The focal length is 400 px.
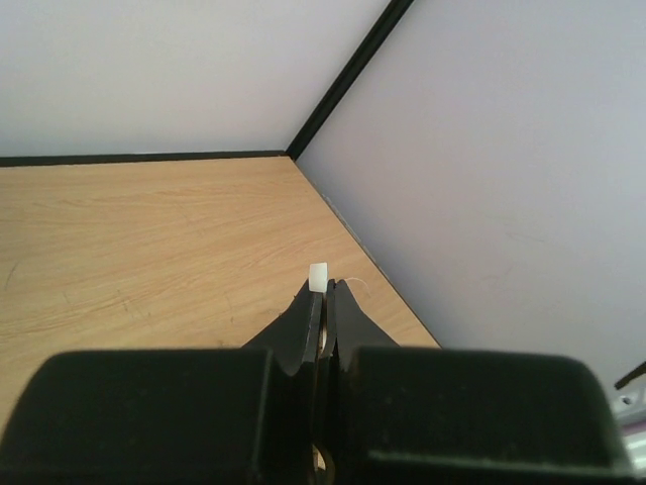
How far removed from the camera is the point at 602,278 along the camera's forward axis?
27.90 inches

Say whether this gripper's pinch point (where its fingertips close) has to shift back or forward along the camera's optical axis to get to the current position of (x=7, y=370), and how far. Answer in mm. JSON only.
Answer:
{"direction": "forward", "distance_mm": 241}

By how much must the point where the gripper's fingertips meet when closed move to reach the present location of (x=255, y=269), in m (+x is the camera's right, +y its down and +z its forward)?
(-0.109, 0.026, 0.528)

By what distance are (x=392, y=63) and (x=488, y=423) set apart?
3.014 ft

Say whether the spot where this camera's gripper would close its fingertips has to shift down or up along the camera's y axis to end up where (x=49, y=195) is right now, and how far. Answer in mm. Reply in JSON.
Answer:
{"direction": "up", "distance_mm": 84}

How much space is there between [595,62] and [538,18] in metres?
0.121

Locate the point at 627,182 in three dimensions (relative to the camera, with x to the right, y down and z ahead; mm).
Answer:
(511, -102, 656)

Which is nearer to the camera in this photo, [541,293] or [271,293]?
[271,293]

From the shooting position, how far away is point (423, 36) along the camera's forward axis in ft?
2.609

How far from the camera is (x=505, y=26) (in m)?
0.707

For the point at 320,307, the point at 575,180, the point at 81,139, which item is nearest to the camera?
the point at 320,307

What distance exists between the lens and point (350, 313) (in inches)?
4.07

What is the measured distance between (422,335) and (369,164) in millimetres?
407

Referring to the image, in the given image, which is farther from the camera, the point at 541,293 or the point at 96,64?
the point at 541,293

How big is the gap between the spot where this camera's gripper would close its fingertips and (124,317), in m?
0.426

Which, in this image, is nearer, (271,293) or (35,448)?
(35,448)

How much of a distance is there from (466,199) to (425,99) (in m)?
0.226

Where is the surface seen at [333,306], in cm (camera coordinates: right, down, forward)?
(0.3, 1.8, 11.1)

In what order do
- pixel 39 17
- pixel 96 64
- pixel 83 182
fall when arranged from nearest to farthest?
1. pixel 39 17
2. pixel 96 64
3. pixel 83 182

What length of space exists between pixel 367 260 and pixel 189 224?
0.411m

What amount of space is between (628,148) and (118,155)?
2.837 ft

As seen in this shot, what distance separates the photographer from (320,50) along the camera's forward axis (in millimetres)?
792

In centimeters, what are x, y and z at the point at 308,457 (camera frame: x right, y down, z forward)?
(-0.3, 4.1, 7.6)

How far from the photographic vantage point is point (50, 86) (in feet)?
1.711

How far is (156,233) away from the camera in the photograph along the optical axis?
60.3 cm

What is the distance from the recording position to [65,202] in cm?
54.4

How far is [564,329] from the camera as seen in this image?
0.764 meters
